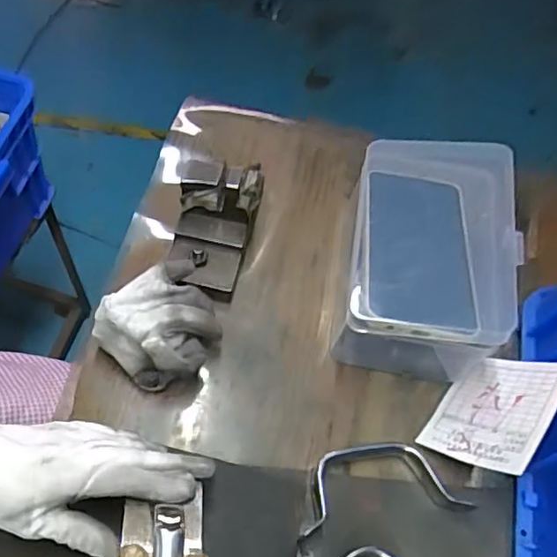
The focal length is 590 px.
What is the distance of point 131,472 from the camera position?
357 millimetres

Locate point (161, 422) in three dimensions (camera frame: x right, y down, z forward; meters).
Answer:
(-0.092, 0.113, 0.447)

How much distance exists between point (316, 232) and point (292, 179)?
0.224ft

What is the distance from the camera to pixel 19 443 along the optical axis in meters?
0.356

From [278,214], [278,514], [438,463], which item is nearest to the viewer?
[278,514]

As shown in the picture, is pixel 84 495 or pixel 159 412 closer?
pixel 84 495

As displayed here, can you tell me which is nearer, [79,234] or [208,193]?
[208,193]

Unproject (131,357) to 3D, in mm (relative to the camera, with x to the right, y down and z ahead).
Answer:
(-114, 62, 442)

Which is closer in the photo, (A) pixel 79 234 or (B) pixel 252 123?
(B) pixel 252 123

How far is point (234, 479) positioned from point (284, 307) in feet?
0.514

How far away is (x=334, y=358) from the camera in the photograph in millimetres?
503

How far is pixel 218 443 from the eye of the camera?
44.5 cm

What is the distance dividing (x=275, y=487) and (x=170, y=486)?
102 millimetres

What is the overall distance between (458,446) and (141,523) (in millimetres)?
245

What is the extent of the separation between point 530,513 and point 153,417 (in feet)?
0.918

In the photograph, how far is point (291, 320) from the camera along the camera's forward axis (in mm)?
512

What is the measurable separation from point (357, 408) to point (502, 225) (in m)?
0.175

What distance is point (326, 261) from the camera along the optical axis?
55.9cm

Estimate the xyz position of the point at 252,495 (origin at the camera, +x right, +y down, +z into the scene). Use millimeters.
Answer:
(-20, 161, 429)

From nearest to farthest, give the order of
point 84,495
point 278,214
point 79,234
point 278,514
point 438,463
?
point 84,495, point 278,514, point 438,463, point 278,214, point 79,234

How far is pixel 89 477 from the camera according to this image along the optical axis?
345 mm

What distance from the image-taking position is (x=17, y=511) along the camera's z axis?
13.11 inches

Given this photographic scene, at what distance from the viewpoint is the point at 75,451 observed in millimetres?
356
